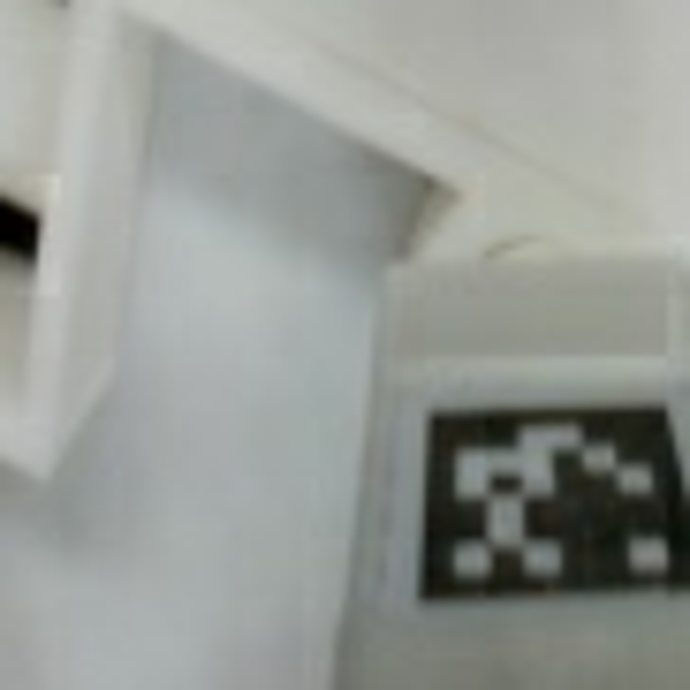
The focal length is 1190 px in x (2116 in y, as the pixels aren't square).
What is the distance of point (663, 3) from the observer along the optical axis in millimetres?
125

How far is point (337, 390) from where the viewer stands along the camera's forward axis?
16.5cm

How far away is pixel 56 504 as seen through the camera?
6.75 inches

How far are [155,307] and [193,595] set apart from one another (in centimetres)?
2.3

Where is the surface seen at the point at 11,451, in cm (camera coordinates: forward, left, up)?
(14.4, 3.8, -0.7)

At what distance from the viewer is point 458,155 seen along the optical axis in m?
0.130

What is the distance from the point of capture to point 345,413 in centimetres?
16.5

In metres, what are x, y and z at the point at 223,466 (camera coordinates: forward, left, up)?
(0.168, 0.016, -0.009)

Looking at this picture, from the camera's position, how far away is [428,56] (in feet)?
0.423

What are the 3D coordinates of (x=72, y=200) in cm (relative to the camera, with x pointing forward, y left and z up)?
(14.3, 3.1, 0.9)

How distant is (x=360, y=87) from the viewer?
0.428 ft

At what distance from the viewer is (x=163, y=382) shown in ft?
0.550

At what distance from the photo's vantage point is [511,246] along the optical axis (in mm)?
131

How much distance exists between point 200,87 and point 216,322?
1.8 cm

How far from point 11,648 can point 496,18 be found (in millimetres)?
90

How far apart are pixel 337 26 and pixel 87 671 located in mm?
73
